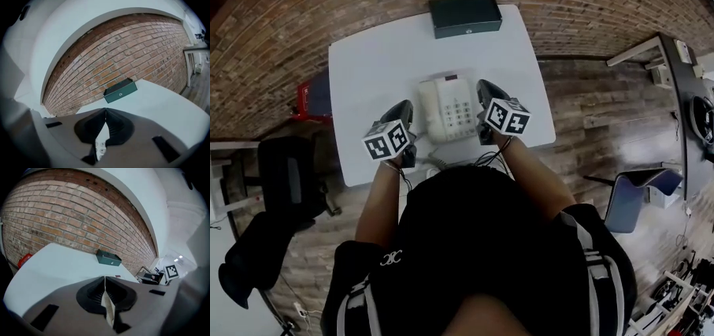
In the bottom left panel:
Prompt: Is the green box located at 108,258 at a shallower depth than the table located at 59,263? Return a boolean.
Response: false

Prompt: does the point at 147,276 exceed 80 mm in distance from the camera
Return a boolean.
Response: true

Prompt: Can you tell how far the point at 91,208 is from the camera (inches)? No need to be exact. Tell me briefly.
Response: The range from the camera to the point at 91,208 is 13 in.

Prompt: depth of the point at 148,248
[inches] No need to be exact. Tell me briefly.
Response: From the lens, the point at 148,248 is about 39 in away.

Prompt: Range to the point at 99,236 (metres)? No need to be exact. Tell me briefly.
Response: Measured from the camera, the point at 99,236 is 0.46 m away.

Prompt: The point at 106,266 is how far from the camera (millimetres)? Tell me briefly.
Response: Relative to the camera, the point at 106,266 sits at a depth of 422 mm.

